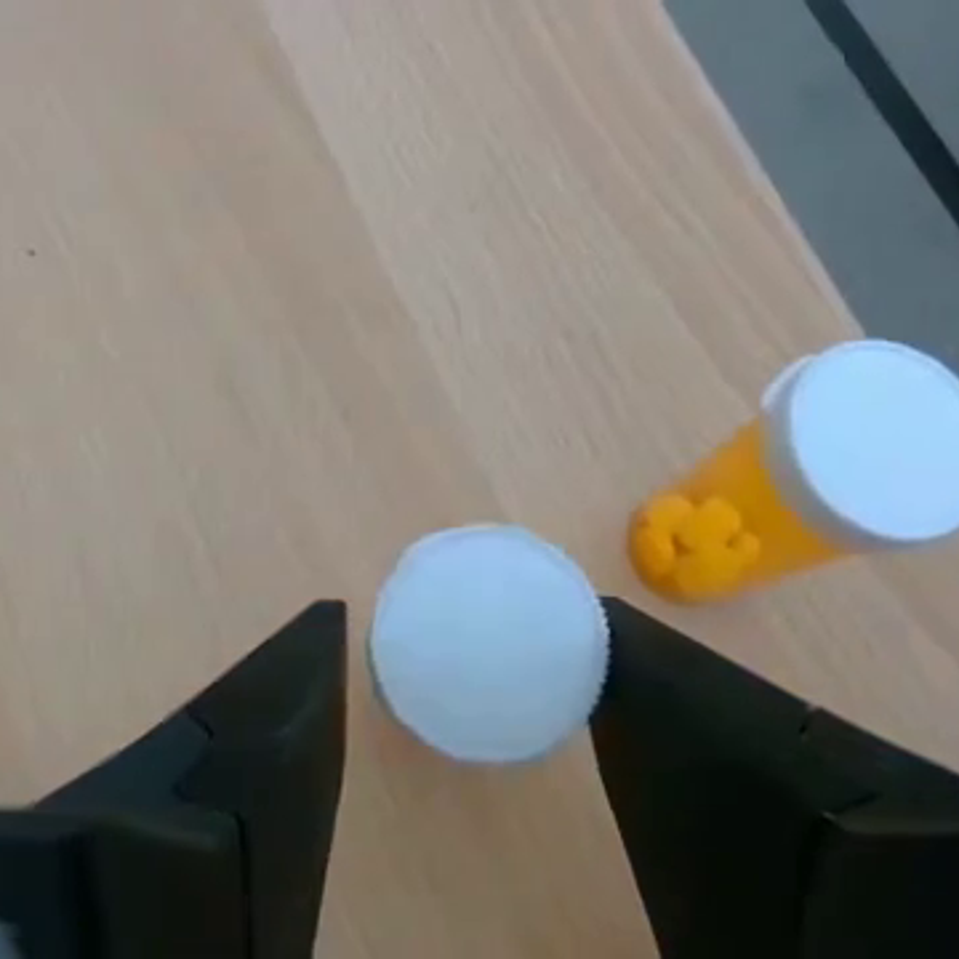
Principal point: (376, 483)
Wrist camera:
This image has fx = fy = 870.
Question: Assuming camera axes x right, y up, z backward, what's the position vector of the tiny translucent orange pill bottle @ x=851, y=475 with respect to the gripper fingertips, in centimeters?
Answer: (4.5, 1.9, 0.7)

